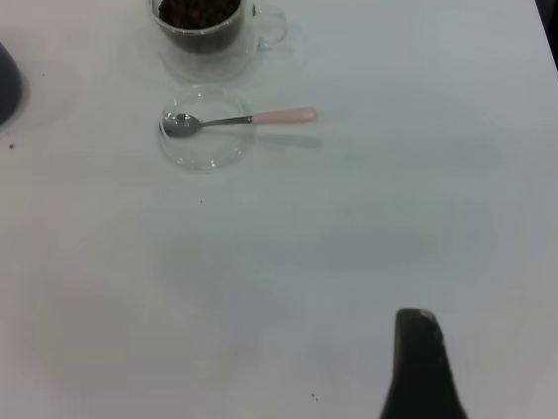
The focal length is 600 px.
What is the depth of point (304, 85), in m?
0.575
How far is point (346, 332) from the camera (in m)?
0.462
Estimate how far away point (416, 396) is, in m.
0.091
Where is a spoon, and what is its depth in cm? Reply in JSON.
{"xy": [176, 124], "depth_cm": 55.2}
